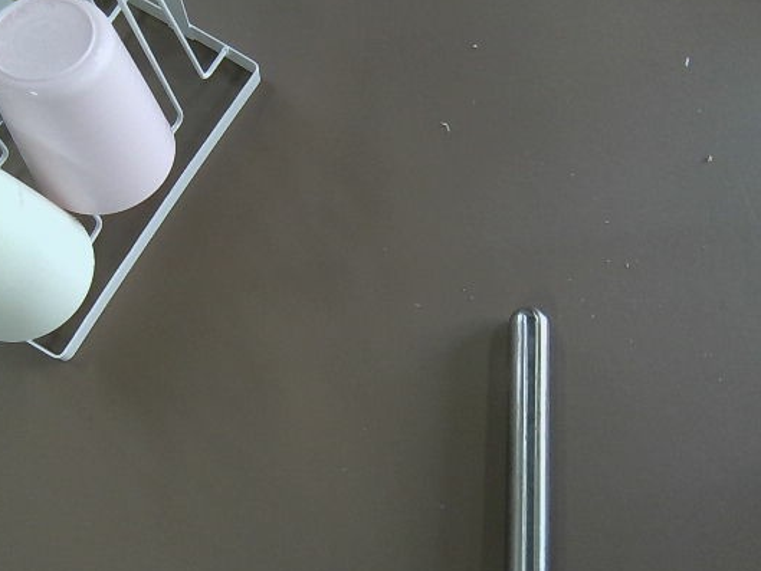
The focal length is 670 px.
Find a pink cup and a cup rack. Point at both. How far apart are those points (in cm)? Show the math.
Pink cup: pixel (89, 128), depth ≈ 29.3 cm
Cup rack: pixel (163, 5), depth ≈ 35.2 cm
Offset in the image plane ≈ 8.4 cm
Depth offset = 35.2 - 29.3 = 5.9 cm
Straight-line distance = sqrt(offset in the image plane^2 + depth offset^2) = sqrt(8.4^2 + 5.9^2) = 10.3 cm
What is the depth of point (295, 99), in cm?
45.0
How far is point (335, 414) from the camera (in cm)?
41.2
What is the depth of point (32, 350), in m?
0.41
